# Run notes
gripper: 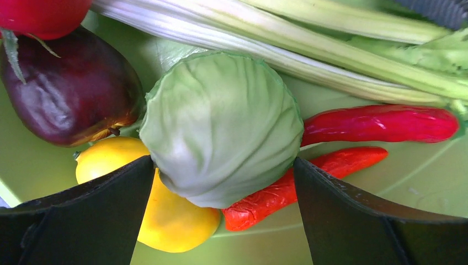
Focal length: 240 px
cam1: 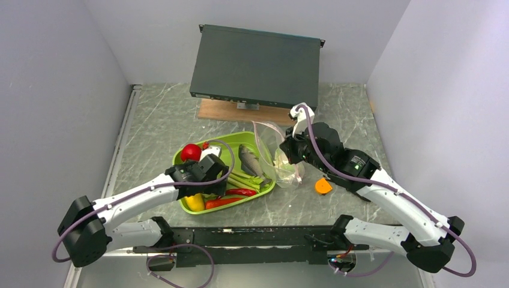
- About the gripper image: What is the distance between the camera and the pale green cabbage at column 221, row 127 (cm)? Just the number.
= 11.4
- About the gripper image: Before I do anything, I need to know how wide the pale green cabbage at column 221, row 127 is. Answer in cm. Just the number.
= 8.2
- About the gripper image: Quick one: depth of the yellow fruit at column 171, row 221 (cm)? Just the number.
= 17.1
